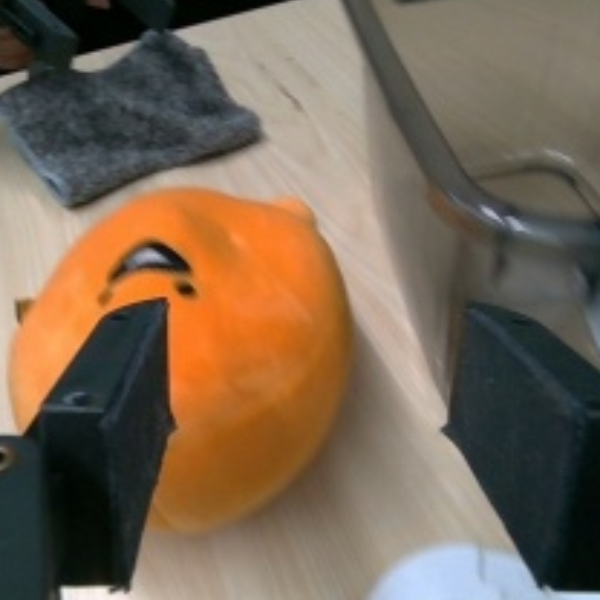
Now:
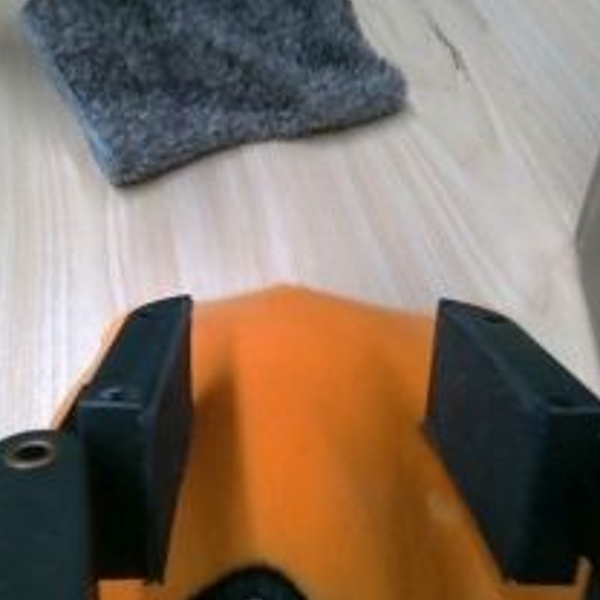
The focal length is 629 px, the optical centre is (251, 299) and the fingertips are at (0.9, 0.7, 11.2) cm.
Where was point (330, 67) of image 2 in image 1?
[207, 115]
